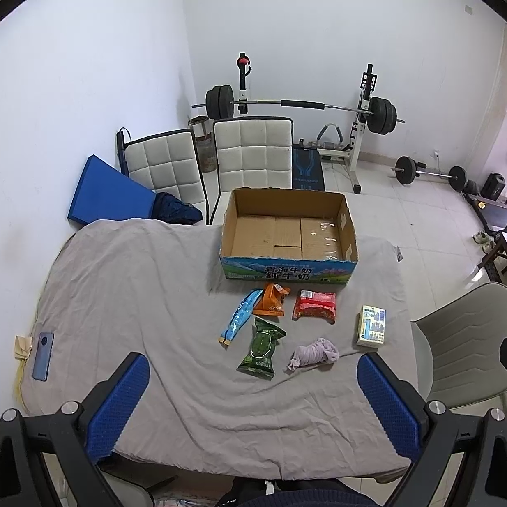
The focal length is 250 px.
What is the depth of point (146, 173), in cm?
114.6
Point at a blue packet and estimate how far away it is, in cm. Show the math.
Pixel: (241, 314)
Edges: (224, 343), (259, 288)
Size in the image = √((259 - 224)² + (343 - 288)²) = 65 px
True size ≈ 16.3 cm
Distance = focal length × true size / size in the image = 250 × 16.3 / 65 = 62.7 cm
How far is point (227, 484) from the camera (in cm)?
88.1
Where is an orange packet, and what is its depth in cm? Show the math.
Pixel: (272, 300)
Edges: (267, 316), (276, 284)
Size in the image = √((276 - 267)² + (316 - 284)²) = 33 px
True size ≈ 8.4 cm
Distance = focal length × true size / size in the image = 250 × 8.4 / 33 = 63.6 cm
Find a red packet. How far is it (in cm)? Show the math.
Pixel: (315, 304)
Edges: (294, 304), (336, 308)
Size in the image = √((336 - 294)² + (308 - 304)²) = 42 px
True size ≈ 10.7 cm
Distance = focal length × true size / size in the image = 250 × 10.7 / 42 = 63.7 cm
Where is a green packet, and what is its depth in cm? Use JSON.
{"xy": [261, 348], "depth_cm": 56.7}
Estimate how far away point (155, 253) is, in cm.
74.1
